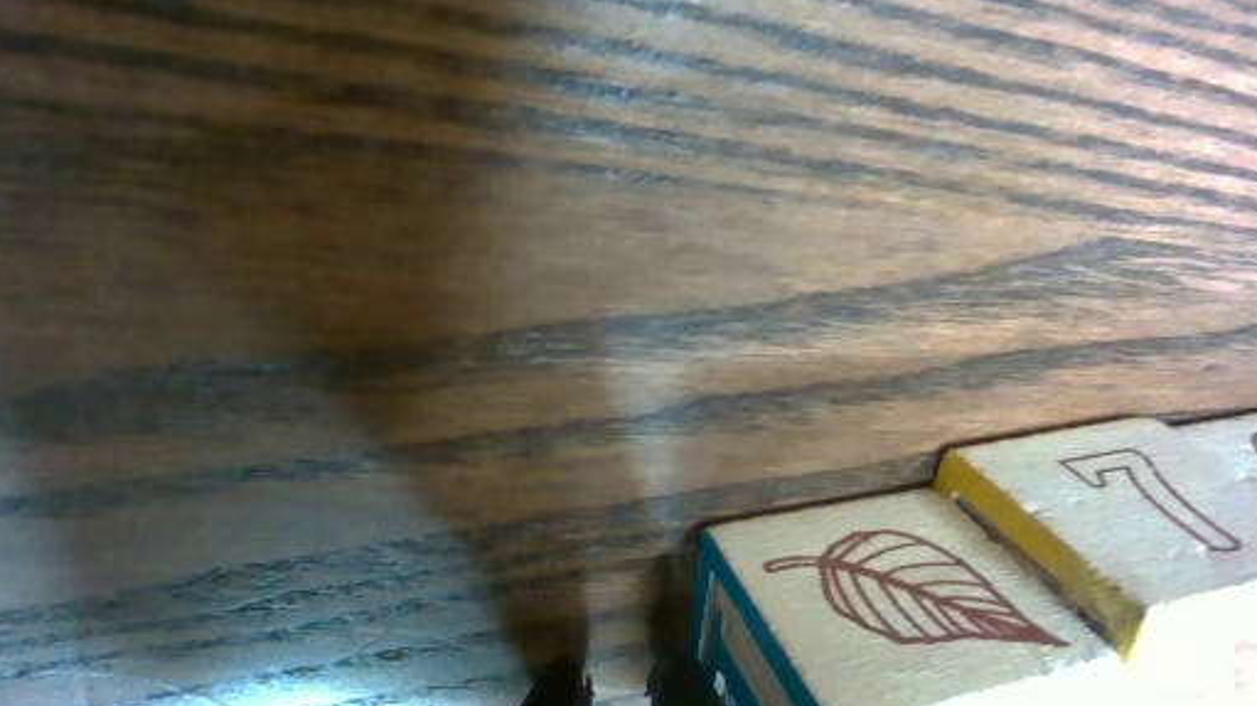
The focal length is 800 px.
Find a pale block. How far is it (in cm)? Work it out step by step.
Pixel: (918, 685)
Opposite edges: (712, 671), (1122, 671)
Apparent span = 1122 − 712 = 410 px
Physical span ≈ 3.8 cm
Distance = focal length × physical span / apparent span = 800 × 3.8 / 410 = 7.4 cm
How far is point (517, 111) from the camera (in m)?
0.061
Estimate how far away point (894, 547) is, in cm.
8.4
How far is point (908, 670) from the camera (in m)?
0.070
